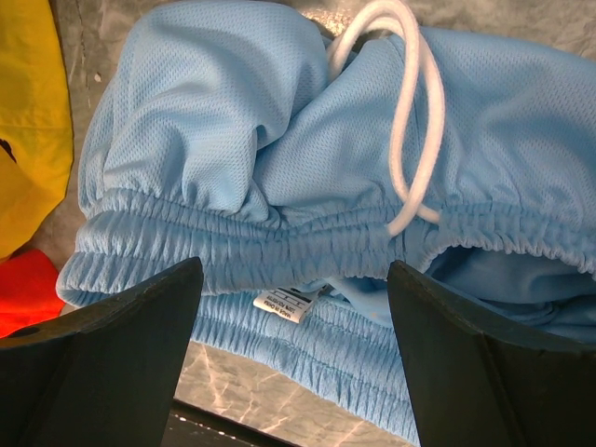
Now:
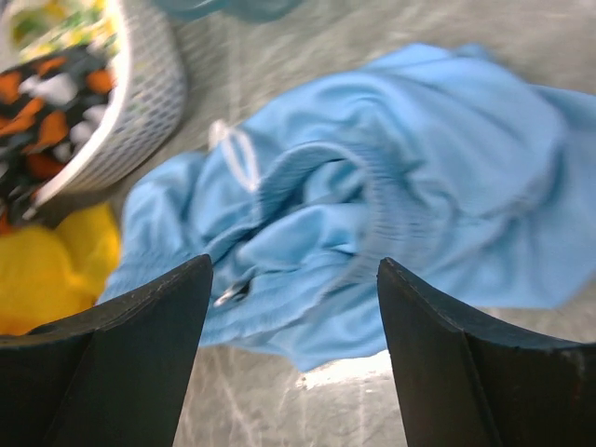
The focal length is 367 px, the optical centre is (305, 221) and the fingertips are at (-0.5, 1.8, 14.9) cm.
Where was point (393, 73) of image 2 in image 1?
out of view
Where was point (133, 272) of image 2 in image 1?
[140, 234]
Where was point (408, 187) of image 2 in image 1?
out of view
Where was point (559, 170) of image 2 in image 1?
out of view
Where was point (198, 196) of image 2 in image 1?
[296, 139]
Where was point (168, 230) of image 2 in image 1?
[217, 171]
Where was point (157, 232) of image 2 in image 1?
[196, 167]
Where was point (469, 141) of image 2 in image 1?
out of view
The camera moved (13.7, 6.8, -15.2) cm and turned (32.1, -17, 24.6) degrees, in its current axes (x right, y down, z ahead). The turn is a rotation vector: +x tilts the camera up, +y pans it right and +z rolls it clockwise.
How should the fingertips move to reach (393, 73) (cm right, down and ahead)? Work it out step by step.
Match in image 1: out of view, so can't triangulate
Depth: about 22.3 cm
Right of the camera = (x - centre x) * depth / focal length = (393 - 305) * 22.3 / 367 = 5.3 cm
Down from the camera = (y - centre y) * depth / focal length = (73 - 221) * 22.3 / 367 = -9.0 cm
From the fingertips = (right, down, depth) - fingertips = (5.3, -9.0, 22.3) - (-0.5, 1.8, 14.9) = (5.8, -10.8, 7.4) cm
Between the fingers? no
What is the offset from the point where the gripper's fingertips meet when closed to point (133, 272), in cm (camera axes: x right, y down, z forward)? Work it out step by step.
Match in image 1: (140, 234)
Lens distortion: small
Without the rotation = (140, 234) rotated by (-32.1, 17, -24.6) degrees = (306, 514)
Shift in y = 514 - 272 = 242 px
Pixels from centre = 514 - 221 = 293 px
Depth = (focal length * move down - pixels from centre * move ahead) / shift = (367 * 6.8 - 293 * (-15.2)) / 242 = (2495.6 - (-4453.6)) / 242 = 6949.2 / 242 = 28.7 cm
Right of the camera = (x - centre x) * depth / focal length = (133 - 305) * 28.7 / 367 = -13.5 cm
Down from the camera = (y - centre y) * depth / focal length = (272 - 221) * 28.7 / 367 = 4.0 cm
From the fingertips = (right, down, depth) - fingertips = (-13.5, 4.0, 28.7) - (-0.5, 1.8, 14.9) = (-13.0, 2.2, 13.8) cm
Between the fingers? no
